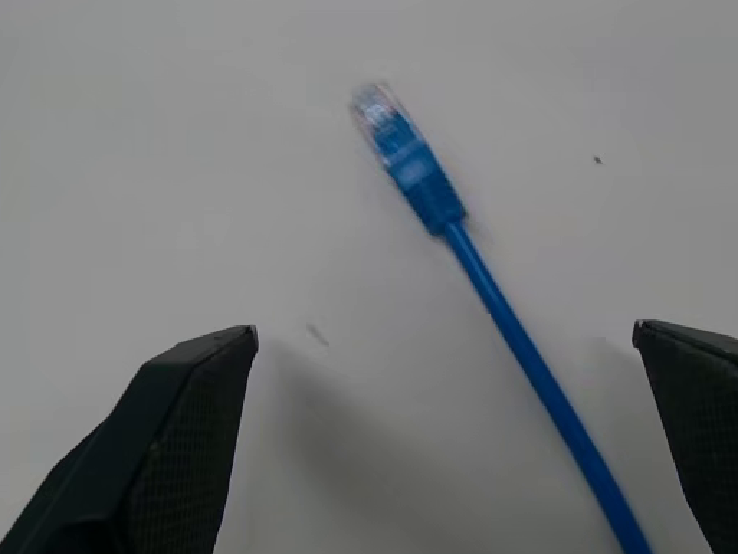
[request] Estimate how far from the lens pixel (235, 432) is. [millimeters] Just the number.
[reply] 91
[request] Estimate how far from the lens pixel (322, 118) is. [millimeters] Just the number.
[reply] 132
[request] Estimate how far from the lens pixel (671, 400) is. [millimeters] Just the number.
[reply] 87
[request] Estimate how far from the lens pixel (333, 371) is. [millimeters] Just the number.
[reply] 117
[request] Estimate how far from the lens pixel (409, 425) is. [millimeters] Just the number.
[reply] 114
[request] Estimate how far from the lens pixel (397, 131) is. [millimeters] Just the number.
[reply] 126
